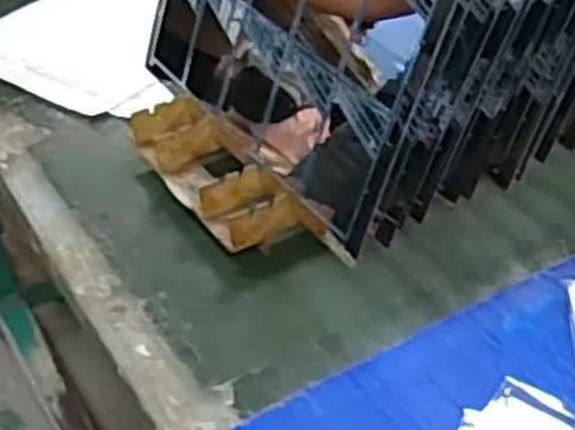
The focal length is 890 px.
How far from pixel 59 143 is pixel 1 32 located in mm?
217

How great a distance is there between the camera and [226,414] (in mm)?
528

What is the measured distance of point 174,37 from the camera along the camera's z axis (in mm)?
726

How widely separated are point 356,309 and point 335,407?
0.079 m

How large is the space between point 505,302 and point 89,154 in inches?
14.18

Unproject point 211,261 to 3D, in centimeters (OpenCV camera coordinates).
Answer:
(-5.3, 3.3, 63.8)

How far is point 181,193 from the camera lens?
2.182ft

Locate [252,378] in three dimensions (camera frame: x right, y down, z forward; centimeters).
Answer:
(-2.0, 9.9, 54.9)

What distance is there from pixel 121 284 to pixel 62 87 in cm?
26.7

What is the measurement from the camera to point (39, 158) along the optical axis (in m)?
0.748

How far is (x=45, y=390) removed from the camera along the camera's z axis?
1.443 meters

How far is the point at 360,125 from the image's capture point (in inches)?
21.93

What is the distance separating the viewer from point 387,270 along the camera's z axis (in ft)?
2.001

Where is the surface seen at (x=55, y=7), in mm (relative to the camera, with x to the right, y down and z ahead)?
(-236, -214, 942)

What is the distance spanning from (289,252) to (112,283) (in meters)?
0.122

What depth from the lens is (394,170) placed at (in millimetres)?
561

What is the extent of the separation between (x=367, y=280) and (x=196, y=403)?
0.471 ft

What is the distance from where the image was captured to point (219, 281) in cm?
62.1
